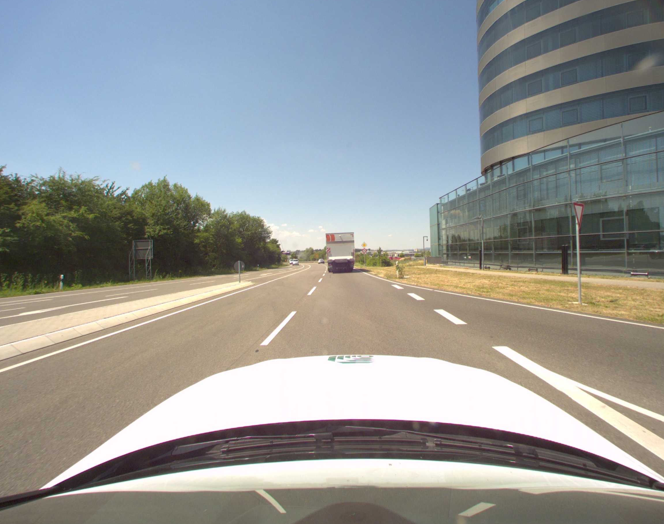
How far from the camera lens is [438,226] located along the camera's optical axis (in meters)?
46.4

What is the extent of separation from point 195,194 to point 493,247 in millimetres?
35485

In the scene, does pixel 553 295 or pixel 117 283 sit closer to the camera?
pixel 553 295

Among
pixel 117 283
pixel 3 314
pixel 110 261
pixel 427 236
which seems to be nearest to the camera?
pixel 3 314

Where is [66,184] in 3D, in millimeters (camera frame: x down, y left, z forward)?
(-6664, 22783, 25279)

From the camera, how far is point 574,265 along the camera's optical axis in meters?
17.9

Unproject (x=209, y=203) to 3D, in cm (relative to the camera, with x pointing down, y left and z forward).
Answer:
(-800, 1676, 3937)

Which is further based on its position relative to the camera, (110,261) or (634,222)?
(110,261)

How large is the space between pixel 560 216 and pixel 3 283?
127ft

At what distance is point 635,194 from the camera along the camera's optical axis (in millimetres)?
15161

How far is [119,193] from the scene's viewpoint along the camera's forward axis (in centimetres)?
3729

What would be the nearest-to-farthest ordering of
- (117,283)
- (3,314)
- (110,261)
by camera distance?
(3,314) < (117,283) < (110,261)

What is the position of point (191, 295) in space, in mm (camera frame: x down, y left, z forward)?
(1175, 5015, 10444)

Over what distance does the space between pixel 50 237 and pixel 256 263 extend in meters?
42.9

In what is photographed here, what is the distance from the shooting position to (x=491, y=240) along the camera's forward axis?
25.6 m

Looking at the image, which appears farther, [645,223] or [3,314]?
[645,223]

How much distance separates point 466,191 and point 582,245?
47.5 feet

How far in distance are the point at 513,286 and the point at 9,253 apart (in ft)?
107

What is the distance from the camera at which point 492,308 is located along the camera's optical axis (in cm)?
719

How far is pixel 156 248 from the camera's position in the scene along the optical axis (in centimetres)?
3445

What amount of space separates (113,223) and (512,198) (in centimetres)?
3694

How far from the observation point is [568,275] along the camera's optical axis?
1614cm

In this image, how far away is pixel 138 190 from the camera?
36.7 meters
